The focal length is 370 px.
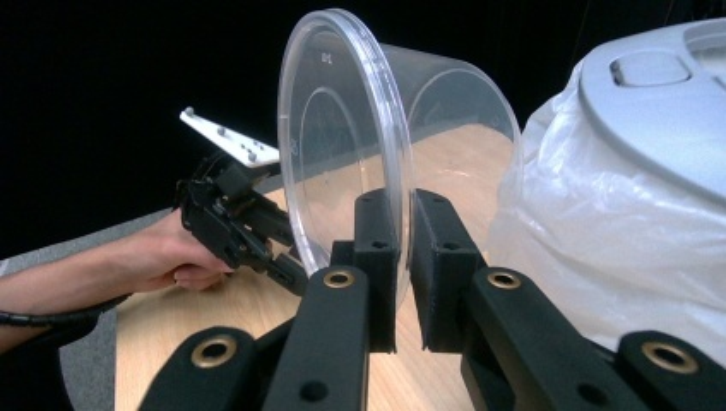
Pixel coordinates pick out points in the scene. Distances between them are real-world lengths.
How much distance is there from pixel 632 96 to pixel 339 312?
128 mm

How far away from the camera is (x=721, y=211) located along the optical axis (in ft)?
0.292

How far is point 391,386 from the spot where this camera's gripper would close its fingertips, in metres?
0.237

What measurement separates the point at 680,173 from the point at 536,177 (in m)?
0.051

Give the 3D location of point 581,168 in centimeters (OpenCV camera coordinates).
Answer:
(7.4, -1.3, 12.4)

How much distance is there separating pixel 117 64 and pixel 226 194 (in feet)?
3.121

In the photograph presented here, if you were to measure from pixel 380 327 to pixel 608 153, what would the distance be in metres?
0.094

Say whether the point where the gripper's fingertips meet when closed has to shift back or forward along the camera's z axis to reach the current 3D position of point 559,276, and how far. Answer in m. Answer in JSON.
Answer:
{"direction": "forward", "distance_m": 0.025}

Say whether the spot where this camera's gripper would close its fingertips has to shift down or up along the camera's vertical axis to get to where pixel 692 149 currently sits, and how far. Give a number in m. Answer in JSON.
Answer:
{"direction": "up", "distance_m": 0.023}

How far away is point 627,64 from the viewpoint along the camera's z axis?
0.147 m

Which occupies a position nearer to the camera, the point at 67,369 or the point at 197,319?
the point at 197,319

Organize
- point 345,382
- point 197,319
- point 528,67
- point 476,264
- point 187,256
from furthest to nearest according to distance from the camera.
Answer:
point 528,67
point 197,319
point 187,256
point 476,264
point 345,382

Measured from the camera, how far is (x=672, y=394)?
0.048m

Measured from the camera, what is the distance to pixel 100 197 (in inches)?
46.61

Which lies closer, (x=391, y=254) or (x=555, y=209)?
(x=391, y=254)

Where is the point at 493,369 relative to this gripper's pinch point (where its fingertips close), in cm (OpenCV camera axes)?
(1.5, 2.2, -4.4)

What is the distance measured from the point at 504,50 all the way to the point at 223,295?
1.365 meters

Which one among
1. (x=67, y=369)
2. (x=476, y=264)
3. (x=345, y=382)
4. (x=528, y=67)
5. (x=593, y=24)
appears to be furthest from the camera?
(x=528, y=67)

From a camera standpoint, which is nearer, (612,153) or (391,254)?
(391,254)

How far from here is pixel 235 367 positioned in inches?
2.10

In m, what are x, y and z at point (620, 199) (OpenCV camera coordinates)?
(0.075, -0.002, 0.107)

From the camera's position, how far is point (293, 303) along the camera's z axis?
1.255ft

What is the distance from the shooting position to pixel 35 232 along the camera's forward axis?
1157 millimetres

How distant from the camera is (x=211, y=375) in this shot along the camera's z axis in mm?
52

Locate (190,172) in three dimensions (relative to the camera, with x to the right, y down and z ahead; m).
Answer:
(-0.578, -0.117, 1.256)

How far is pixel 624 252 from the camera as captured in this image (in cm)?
10.9

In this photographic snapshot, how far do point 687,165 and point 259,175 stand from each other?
0.280 metres
